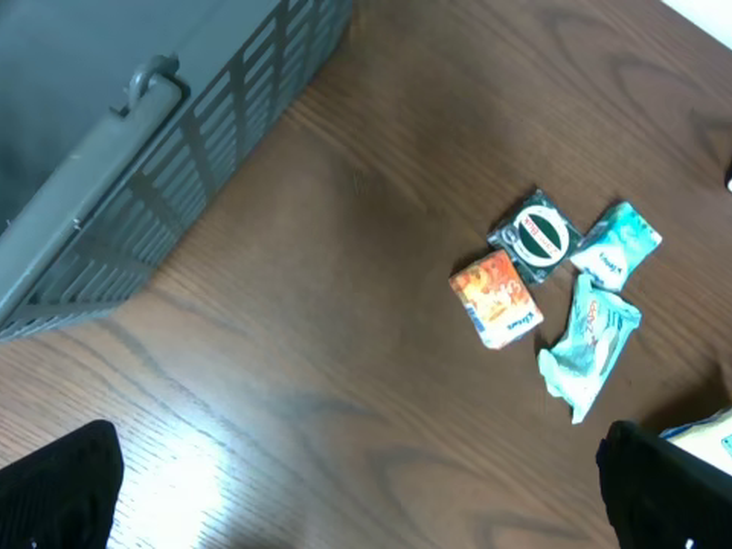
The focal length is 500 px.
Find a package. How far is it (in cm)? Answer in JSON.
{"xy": [577, 363], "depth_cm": 44.1}
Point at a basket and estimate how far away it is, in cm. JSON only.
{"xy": [32, 249], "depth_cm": 14.6}
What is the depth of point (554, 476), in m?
0.450
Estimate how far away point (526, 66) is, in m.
0.497
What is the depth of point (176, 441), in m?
0.406
